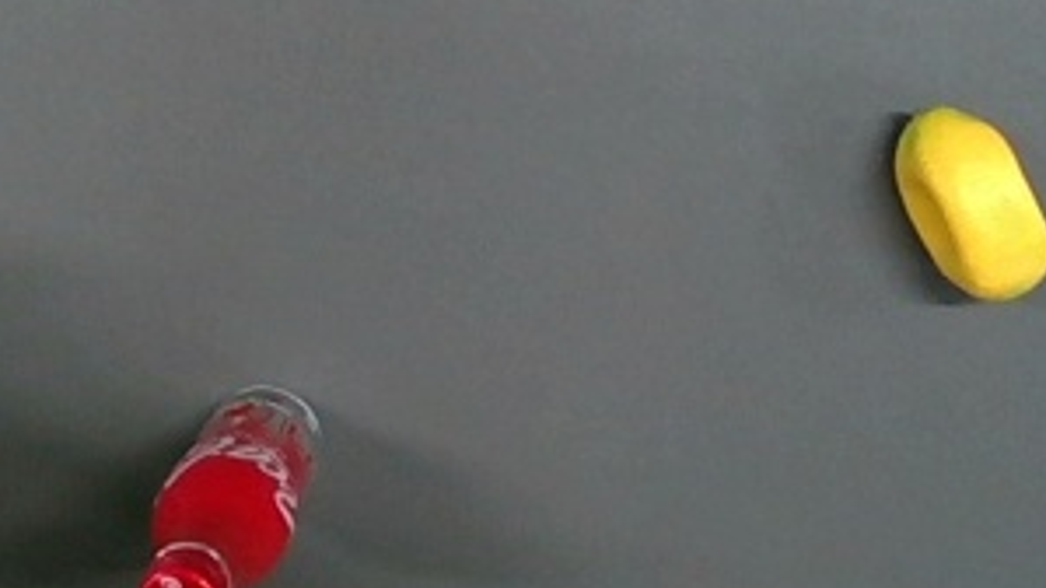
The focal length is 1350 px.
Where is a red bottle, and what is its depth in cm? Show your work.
Pixel: (229, 502)
Opposite edges: (167, 487), (286, 546)
Size in pixels = sqrt((286 - 167)**2 + (546 - 487)**2) = 133 px
Physical size ~ 5.0 cm
Depth = focal length * physical size / size in pixels = 1350 * 5.0 / 133 = 50.8 cm
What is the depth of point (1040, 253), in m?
0.553
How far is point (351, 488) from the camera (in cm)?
62.5
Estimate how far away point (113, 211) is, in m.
0.614
